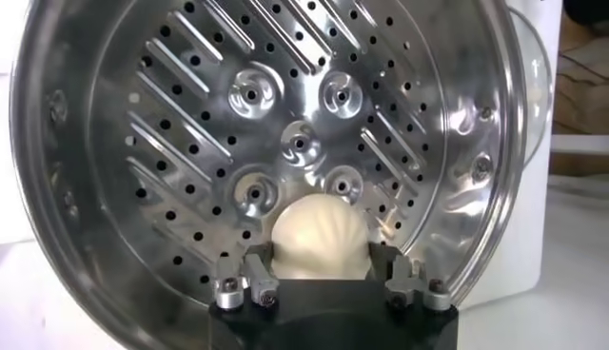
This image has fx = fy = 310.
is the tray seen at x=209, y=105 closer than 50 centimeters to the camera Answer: yep
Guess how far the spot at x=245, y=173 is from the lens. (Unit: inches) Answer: It's 9.1 inches away.
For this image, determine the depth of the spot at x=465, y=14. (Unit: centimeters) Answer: The camera is 22.0 centimeters from the spot at x=465, y=14.
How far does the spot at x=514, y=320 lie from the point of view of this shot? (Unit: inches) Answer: 19.0 inches or so.
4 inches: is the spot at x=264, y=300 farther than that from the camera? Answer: yep
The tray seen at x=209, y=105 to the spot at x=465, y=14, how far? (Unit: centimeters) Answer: That's roughly 19.2 centimeters.
